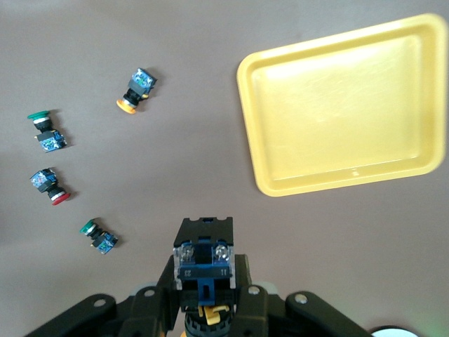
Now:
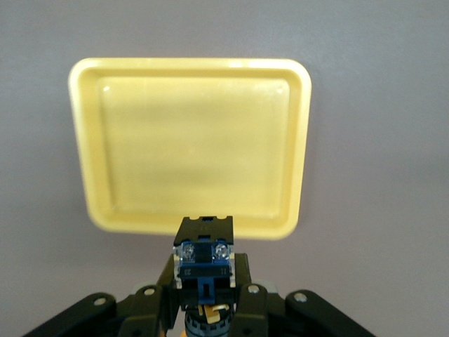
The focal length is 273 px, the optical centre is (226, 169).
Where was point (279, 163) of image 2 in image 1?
[415, 108]
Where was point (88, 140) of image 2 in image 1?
[253, 122]
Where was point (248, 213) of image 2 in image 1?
[390, 159]
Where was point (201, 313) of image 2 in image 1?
moved
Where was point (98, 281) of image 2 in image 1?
[259, 248]
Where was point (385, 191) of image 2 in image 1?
out of view
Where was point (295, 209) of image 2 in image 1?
[440, 143]
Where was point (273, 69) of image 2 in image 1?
[409, 27]
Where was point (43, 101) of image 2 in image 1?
[206, 100]
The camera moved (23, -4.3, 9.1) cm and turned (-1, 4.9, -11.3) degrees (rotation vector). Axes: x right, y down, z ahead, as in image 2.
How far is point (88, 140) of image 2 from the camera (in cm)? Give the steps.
Match in image 1: (253, 122)
Lens distortion: small
Corrected for the turn = (253, 122) rotated by (1, -4.9, 11.3) degrees = (239, 121)
Shift in x = 239 − 88 = 151 px
Pixels from centre = 239 − 226 = 13 px
Depth = (focal length × move right − pixels from centre × move ahead) / shift = (273 × 23 − 13 × 9.1) / 151 = (6279 − 118.3) / 151 = 6160.7 / 151 = 40.8 cm
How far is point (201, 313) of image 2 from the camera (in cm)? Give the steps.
Match in image 1: it moved, so can't triangulate
Estimated depth ≈ 13.5 cm
